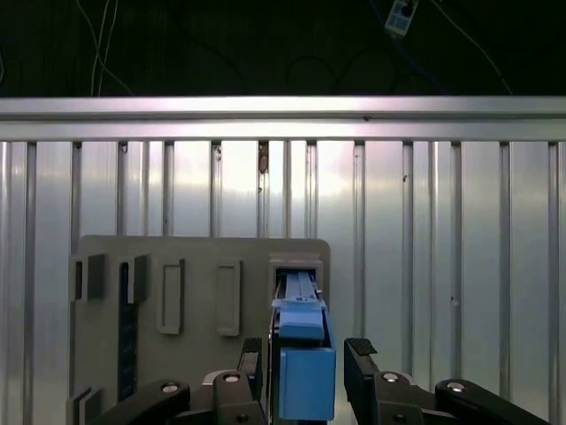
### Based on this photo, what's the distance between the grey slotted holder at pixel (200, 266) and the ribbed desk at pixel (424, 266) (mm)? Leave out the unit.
183

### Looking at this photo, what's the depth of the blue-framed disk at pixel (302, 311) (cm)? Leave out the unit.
13.9

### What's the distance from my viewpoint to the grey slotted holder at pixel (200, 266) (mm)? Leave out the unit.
282

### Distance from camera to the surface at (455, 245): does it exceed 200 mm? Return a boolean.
true

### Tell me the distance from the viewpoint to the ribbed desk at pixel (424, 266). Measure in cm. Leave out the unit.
28.8

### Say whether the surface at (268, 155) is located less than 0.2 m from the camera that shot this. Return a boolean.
false

